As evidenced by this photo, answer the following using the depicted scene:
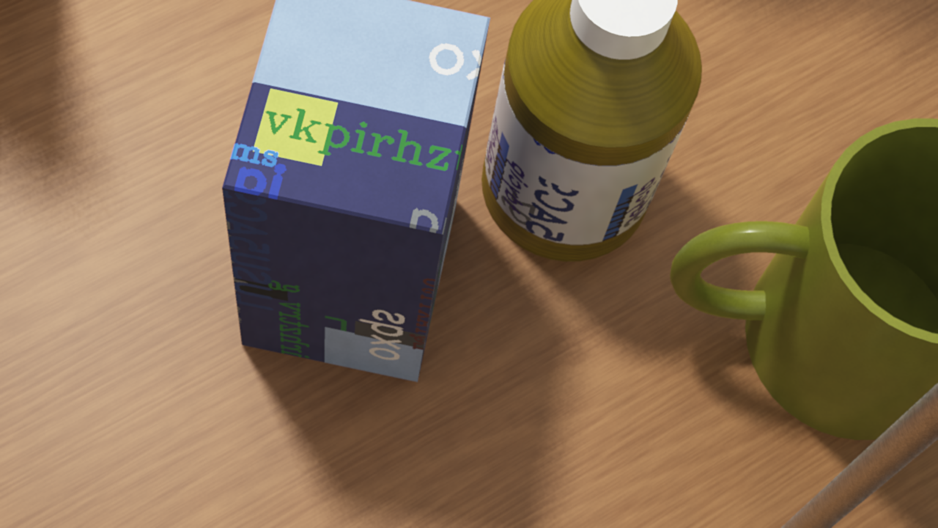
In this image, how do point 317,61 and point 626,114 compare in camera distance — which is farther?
point 626,114

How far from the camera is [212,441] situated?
52.4 cm

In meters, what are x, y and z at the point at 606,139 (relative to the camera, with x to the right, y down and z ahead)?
(0.042, -0.038, 0.481)

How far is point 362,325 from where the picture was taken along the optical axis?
501mm

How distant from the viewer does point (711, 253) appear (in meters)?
0.49

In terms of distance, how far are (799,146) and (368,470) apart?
8.08 inches

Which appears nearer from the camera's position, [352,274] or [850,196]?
[352,274]

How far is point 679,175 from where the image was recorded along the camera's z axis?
22.85 inches

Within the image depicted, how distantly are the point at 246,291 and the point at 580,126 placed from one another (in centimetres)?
11.7

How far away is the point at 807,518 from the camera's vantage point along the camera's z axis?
1.517ft

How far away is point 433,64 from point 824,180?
130 mm

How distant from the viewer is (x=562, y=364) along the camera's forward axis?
0.55 meters

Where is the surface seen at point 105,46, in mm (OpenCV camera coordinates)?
(-135, -81, 581)

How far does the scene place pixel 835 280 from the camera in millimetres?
470

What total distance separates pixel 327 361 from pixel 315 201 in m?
0.12

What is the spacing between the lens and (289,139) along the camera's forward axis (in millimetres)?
434

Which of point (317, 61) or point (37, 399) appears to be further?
point (37, 399)
